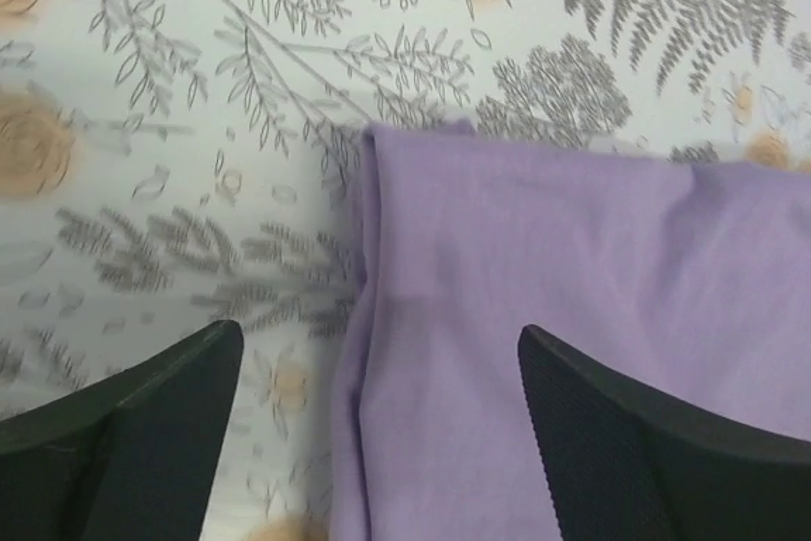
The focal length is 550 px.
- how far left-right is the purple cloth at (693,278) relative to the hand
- Best guess: 13.5 cm right.
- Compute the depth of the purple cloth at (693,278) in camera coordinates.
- The depth is 23.4 cm.
